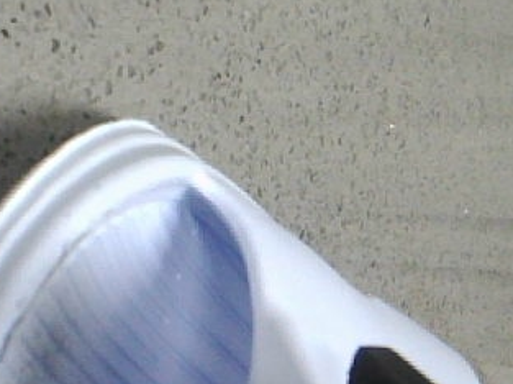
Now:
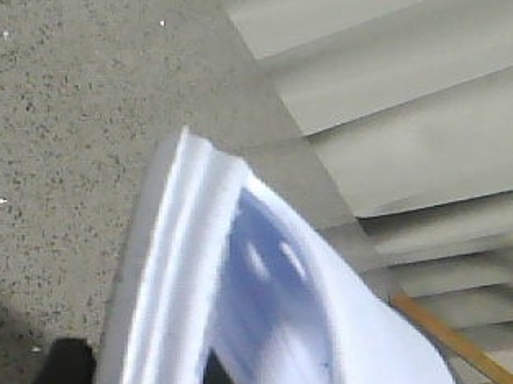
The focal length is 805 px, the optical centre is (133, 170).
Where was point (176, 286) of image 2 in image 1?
moved
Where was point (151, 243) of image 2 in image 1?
moved
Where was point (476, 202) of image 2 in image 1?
out of view
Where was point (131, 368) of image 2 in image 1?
moved
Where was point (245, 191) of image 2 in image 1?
moved
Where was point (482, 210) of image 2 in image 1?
out of view
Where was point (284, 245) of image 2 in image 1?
moved
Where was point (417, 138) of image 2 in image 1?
out of view
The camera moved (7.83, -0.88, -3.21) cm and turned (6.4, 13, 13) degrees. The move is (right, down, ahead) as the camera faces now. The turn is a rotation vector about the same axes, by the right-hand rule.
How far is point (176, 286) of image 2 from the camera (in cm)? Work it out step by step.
In image 1: it moved, so can't triangulate
Depth ≈ 9.6 cm
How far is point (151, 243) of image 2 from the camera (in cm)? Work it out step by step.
In image 1: it moved, so can't triangulate
Depth ≈ 9.9 cm
